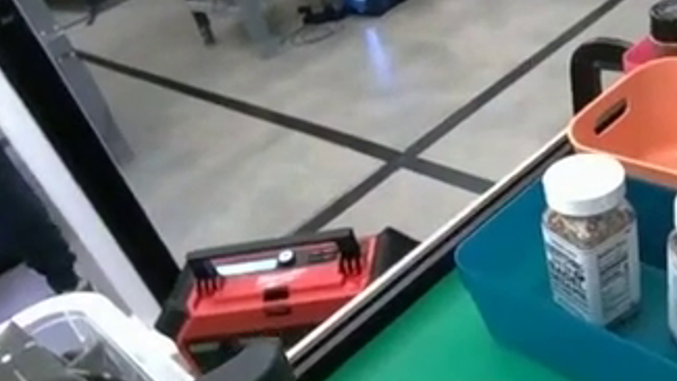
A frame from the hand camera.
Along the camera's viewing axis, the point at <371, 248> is 129.2 cm out.
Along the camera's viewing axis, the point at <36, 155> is 164.7 cm out.
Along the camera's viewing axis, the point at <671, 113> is 51.2 cm out.
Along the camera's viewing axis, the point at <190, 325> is 134.9 cm out.
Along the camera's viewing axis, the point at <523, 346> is 40.3 cm out.
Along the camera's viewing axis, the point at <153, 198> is 263.1 cm out.
